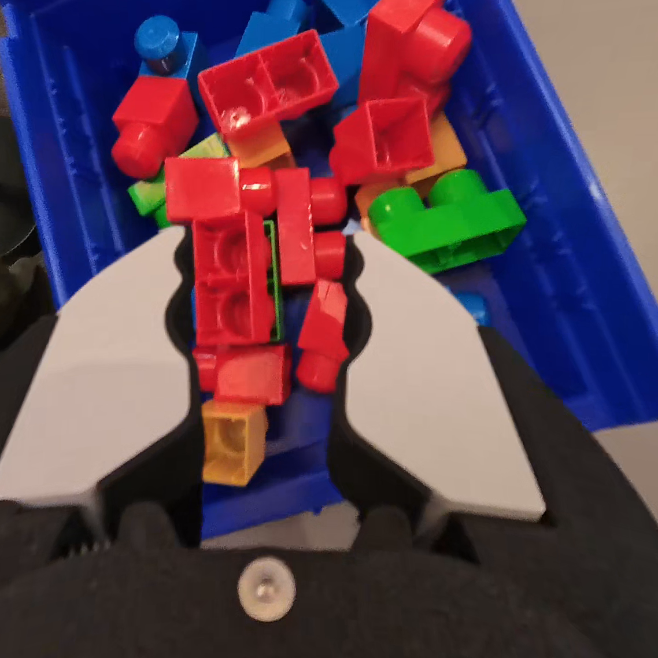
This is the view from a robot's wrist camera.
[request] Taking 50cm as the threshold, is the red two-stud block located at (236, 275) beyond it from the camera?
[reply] no
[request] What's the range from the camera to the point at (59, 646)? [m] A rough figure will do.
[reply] 0.05m
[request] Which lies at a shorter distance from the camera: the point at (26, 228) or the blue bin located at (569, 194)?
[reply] the blue bin located at (569, 194)
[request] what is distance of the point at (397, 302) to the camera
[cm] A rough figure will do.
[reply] 10cm
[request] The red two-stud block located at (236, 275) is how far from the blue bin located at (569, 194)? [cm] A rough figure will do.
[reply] 14cm
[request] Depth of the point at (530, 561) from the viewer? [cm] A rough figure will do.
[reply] 6cm
